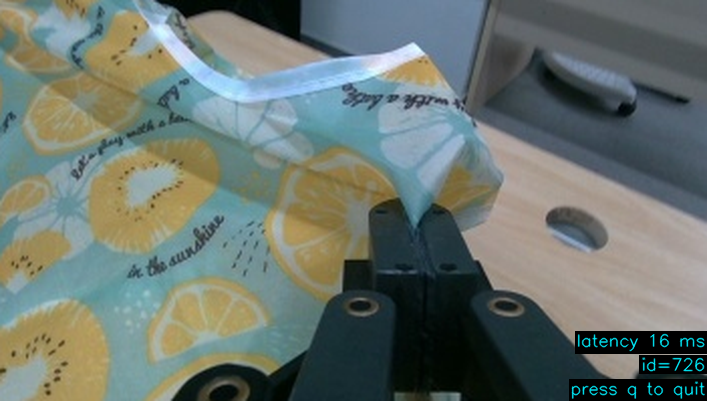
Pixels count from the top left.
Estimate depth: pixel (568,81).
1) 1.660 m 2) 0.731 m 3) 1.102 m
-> 1
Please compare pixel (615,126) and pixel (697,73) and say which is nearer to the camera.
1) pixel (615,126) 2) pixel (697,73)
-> 2
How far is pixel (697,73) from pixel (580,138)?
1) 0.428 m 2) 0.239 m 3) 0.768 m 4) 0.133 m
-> 1
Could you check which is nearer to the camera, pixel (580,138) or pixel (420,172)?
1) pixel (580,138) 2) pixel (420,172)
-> 2
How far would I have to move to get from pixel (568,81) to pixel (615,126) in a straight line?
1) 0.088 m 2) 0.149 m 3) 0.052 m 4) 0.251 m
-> 4
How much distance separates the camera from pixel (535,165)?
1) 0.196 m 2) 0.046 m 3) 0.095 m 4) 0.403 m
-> 4
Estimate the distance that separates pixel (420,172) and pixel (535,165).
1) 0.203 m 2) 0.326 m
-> 2
